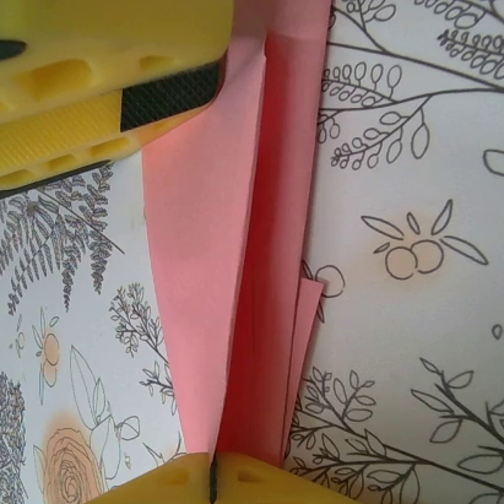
where's the paper plane at <217, 282> from the tool tip, lateral vertical and depth
Report lengths in metres. Return JSON. Positive means right and down and forward.
Answer: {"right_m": 0.001, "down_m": -0.033, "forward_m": 0.020}
